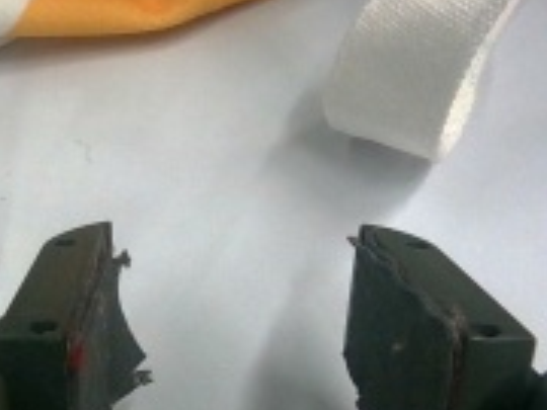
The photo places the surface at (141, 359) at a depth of 11.7cm.
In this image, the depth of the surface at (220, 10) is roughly 18.0cm.
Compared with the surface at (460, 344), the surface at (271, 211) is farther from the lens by 6.9cm.
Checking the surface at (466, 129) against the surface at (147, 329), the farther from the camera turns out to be the surface at (466, 129).
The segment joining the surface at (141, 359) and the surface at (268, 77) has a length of 8.1cm.
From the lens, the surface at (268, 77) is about 16.7cm away.
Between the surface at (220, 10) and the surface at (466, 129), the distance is 7.0cm.
